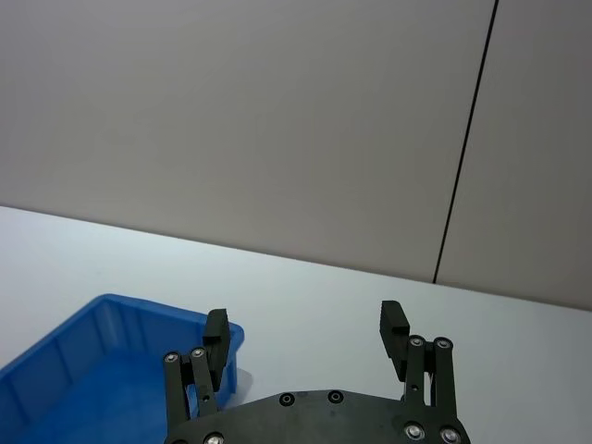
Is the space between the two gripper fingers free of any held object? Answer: Yes, the gripper is not holding anything.
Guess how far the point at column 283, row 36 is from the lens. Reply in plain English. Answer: The point at column 283, row 36 appears at a camera distance of 0.482 m.
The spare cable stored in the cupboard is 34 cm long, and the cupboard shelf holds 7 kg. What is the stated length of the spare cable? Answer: 34 cm
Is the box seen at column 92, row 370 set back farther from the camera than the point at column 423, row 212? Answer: No
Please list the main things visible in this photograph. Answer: Blue bin, black gripper, white surface, grey wall, thin dark line
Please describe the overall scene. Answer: A black two-fingered gripper extends over a plain white surface, with a blue open-topped bin at the lower left. Behind the surface stands a plain greyish wall, crossed on the right by a thin dark line.
